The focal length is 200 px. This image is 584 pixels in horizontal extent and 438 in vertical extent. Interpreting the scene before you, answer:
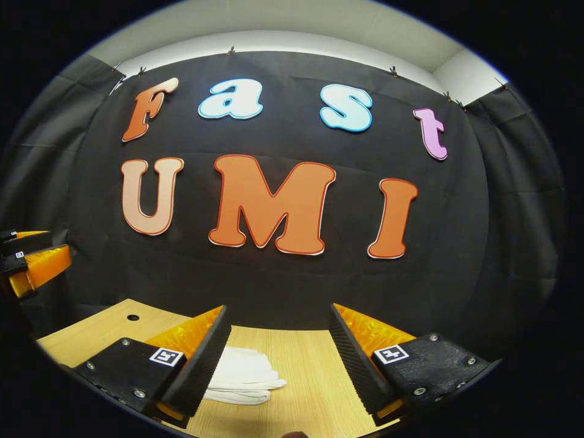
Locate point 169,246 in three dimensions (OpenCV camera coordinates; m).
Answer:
(-0.384, 0.098, 0.519)

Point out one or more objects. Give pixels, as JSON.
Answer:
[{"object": "trousers", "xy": [244, 373]}]

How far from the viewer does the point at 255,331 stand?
1.824 ft

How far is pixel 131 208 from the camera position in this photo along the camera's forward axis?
0.507 meters

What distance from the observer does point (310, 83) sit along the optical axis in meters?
0.471

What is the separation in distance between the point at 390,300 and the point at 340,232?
34.5cm

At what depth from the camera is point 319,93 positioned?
18.71 inches

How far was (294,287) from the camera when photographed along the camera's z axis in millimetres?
538

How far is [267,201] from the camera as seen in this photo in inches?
19.96

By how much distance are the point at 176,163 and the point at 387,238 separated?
2.219 feet

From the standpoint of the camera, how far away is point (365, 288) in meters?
0.543

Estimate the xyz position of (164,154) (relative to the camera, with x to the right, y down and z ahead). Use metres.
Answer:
(-0.395, -0.235, 0.486)

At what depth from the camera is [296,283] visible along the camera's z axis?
537 millimetres

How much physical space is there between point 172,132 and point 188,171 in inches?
7.04

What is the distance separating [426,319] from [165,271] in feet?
3.449
